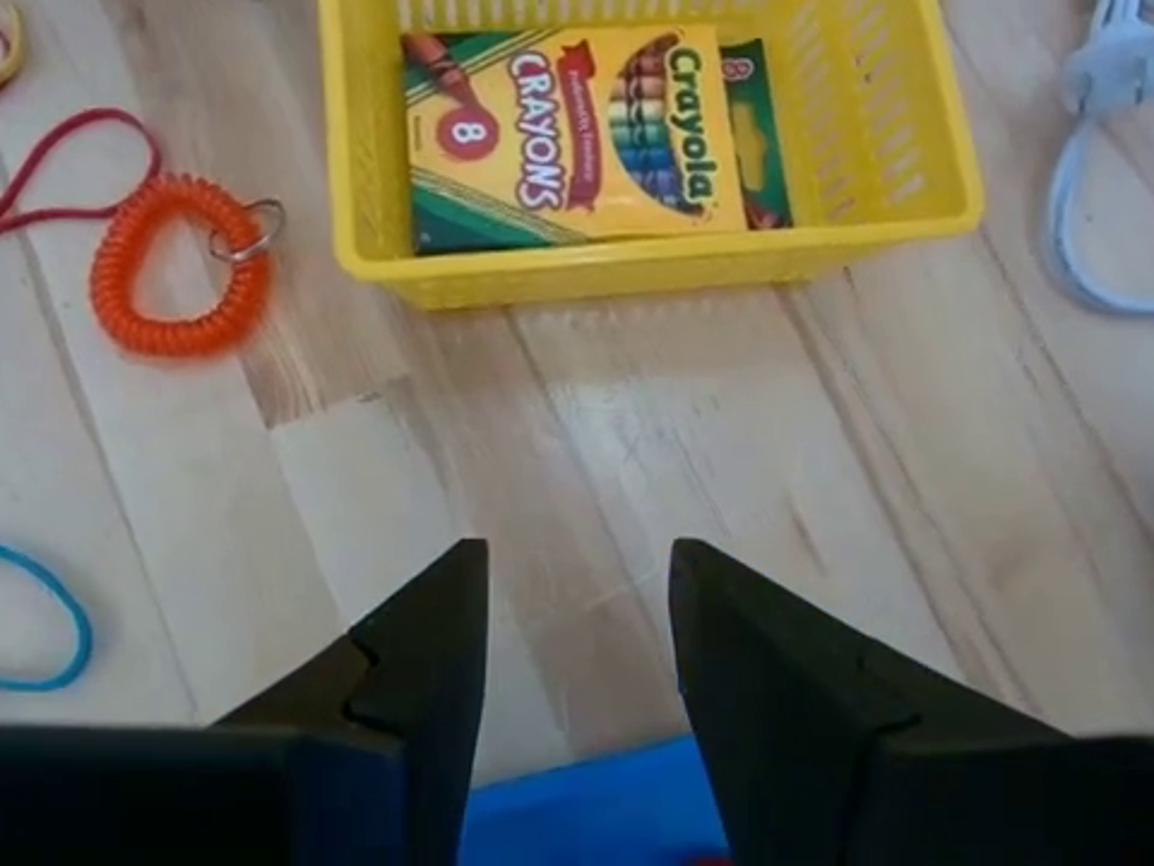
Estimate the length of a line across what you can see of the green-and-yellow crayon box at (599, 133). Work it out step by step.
Actual size ~ 9.6 cm
Edge pixels: (408, 145), (730, 126)
Apparent size = sqrt((730 - 408)**2 + (145 - 126)**2) = 323 px
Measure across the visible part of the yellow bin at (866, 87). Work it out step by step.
Actual size ~ 15.3 cm
Edge pixels: (330, 153), (974, 153)
Apparent size = 974 - 330 = 644 px
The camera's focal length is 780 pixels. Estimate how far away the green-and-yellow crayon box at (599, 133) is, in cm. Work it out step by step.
Depth = focal length * actual size / apparent size = 780 * 9.6 / 323 = 23.2 cm
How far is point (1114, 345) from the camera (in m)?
0.242
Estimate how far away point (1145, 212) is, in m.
0.250
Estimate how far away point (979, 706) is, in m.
0.062
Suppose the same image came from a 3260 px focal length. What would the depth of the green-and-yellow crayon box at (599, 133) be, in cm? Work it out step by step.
Depth = focal length * actual size / apparent size = 3260 * 9.6 / 323 = 96.9 cm
